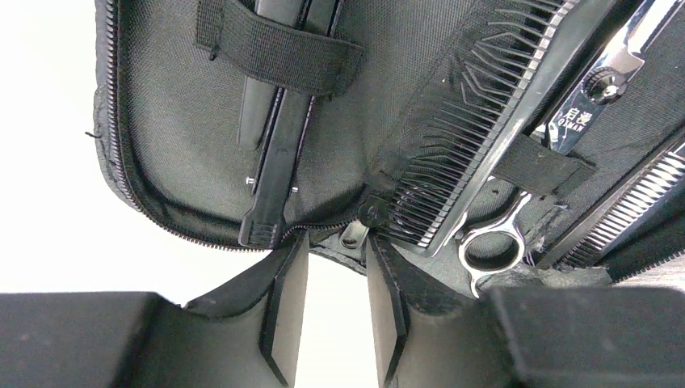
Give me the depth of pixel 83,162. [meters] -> From the lens, pixel 83,162 is about 0.156 m away.
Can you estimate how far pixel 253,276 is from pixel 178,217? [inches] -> Going straight from pixel 178,217 to pixel 253,276 covers 2.4 in.
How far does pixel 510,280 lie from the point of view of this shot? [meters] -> The depth of pixel 510,280 is 0.145 m.
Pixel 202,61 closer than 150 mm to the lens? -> yes
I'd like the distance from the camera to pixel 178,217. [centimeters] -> In camera coordinates, pixel 178,217 has a depth of 13.7 cm.
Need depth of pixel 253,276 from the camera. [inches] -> The z-distance from the camera to pixel 253,276 is 3.7 in.
